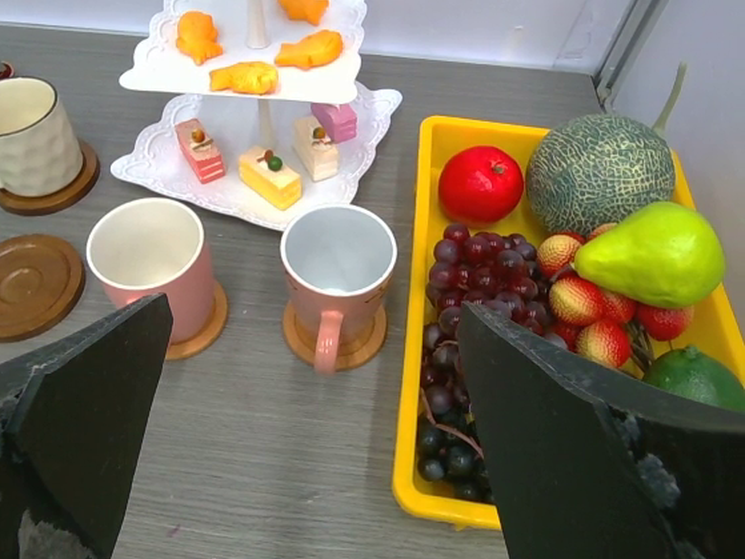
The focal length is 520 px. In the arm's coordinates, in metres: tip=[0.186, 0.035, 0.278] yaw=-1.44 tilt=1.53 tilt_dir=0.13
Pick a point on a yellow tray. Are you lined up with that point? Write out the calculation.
Yellow tray: pixel (444, 136)
Going straight down, the gripper lands at: (320, 510)
Offset right in the image ≈ 0.125 m
Offset up in the image ≈ 0.339 m
Image right, in the arm's axes = (cos(yaw), sin(yaw)) = (cos(-1.44), sin(-1.44)) = (0.130, -0.991)
Image up, in the arm's axes = (-sin(yaw), cos(yaw)) = (0.991, 0.130)
Move = offset right · image right + offset up · image up = 0.125 · (0.130, -0.991) + 0.339 · (0.991, 0.130) = (0.352, -0.080) m
Goal = tip + move = (0.186, 0.035) + (0.352, -0.080) = (0.538, -0.045) m
Length of the move = √(0.352² + (-0.080)²) = 0.361 m
Lined up (within 0.02 m)? 0.361 ≥ 0.02, so no
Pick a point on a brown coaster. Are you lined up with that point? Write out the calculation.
Brown coaster: pixel (20, 287)
Going straight down, the gripper lands at: (320, 510)
Offset right in the image ≈ -0.268 m
Offset up in the image ≈ 0.177 m
Image right, in the arm's axes = (cos(yaw), sin(yaw)) = (cos(-1.44), sin(-1.44)) = (0.130, -0.991)
Image up, in the arm's axes = (-sin(yaw), cos(yaw)) = (0.991, 0.130)
Move = offset right · image right + offset up · image up = -0.268 · (0.130, -0.991) + 0.177 · (0.991, 0.130) = (0.141, 0.289) m
Goal = tip + move = (0.186, 0.035) + (0.141, 0.289) = (0.327, 0.324) m
Length of the move = √(0.141² + 0.289²) = 0.322 m
Lined up (within 0.02 m)? 0.322 ≥ 0.02, so no
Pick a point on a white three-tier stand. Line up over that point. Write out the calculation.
White three-tier stand: pixel (252, 23)
Going straight down, the gripper lands at: (320, 510)
Offset right in the image ≈ -0.060 m
Offset up in the image ≈ 0.358 m
Image right, in the arm's axes = (cos(yaw), sin(yaw)) = (cos(-1.44), sin(-1.44)) = (0.130, -0.991)
Image up, in the arm's axes = (-sin(yaw), cos(yaw)) = (0.991, 0.130)
Move = offset right · image right + offset up · image up = -0.060 · (0.130, -0.991) + 0.358 · (0.991, 0.130) = (0.347, 0.106) m
Goal = tip + move = (0.186, 0.035) + (0.347, 0.106) = (0.533, 0.141) m
Length of the move = √(0.347² + 0.106²) = 0.363 m
Lined up before moving (within 0.02 m)? 0.363 ≥ 0.02, so no
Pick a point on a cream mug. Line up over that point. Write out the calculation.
Cream mug: pixel (20, 140)
Going straight down, the gripper lands at: (320, 510)
Offset right in the image ≈ -0.268 m
Offset up in the image ≈ 0.280 m
Image right, in the arm's axes = (cos(yaw), sin(yaw)) = (cos(-1.44), sin(-1.44)) = (0.130, -0.991)
Image up, in the arm's axes = (-sin(yaw), cos(yaw)) = (0.991, 0.130)
Move = offset right · image right + offset up · image up = -0.268 · (0.130, -0.991) + 0.280 · (0.991, 0.130) = (0.243, 0.302) m
Goal = tip + move = (0.186, 0.035) + (0.243, 0.302) = (0.429, 0.337) m
Length of the move = √(0.243² + 0.302²) = 0.388 m
Lined up before moving (within 0.02 m)? 0.388 ≥ 0.02, so no
